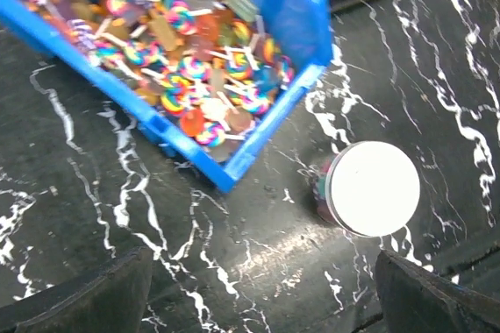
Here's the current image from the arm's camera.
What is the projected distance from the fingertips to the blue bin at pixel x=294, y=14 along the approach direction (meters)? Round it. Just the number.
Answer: 0.22
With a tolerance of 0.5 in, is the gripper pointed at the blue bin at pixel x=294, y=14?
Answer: Nope.
